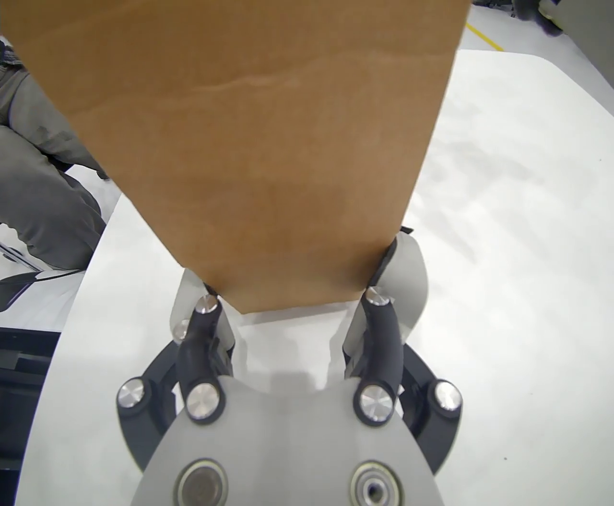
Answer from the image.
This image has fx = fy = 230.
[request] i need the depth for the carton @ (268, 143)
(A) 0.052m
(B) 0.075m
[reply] A
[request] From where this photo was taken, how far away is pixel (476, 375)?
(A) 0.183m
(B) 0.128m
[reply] B
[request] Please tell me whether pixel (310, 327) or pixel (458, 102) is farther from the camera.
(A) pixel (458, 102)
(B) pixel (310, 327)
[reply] A
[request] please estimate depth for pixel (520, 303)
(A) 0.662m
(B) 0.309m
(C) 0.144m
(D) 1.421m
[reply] C
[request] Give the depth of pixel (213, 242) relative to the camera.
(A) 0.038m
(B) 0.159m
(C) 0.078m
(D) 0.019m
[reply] C
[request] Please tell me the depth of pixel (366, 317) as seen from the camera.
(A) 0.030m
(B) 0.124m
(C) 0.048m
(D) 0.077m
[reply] D
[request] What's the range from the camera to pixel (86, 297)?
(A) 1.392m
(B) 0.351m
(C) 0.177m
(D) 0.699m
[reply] C
